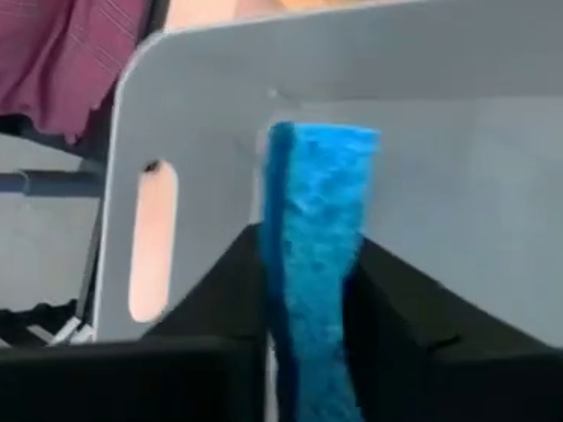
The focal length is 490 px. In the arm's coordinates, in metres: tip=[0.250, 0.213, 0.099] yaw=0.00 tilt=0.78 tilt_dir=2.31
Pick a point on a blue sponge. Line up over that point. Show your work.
Blue sponge: at (317, 267)
Going straight down, the gripper lands at: (422, 249)
Gap right in the image ≈ 0.014 m (measured in the arm's xy plane; from this camera angle, the point appears left of the landing spot)
Gap up in the image ≈ -0.004 m
Image right, in the arm's axes = (cos(yaw), sin(yaw)) = (cos(0.00), sin(0.00)) = (1.000, 0.000)
Image up, in the arm's axes = (-sin(yaw), cos(yaw)) = (0.000, 1.000)
Move = gap right × image right + gap up × image up = 0.014 × (1.000, 0.000) + (-0.004) × (0.000, 1.000) = (0.014, -0.004) m
Target = tip + move = (0.250, 0.213) + (0.014, -0.004) = (0.264, 0.209) m
Distance to move = √(0.014² + (-0.004)²) = 0.015 m
Lined up to begin with (within 0.02 m)? 0.015 < 0.02, so yes
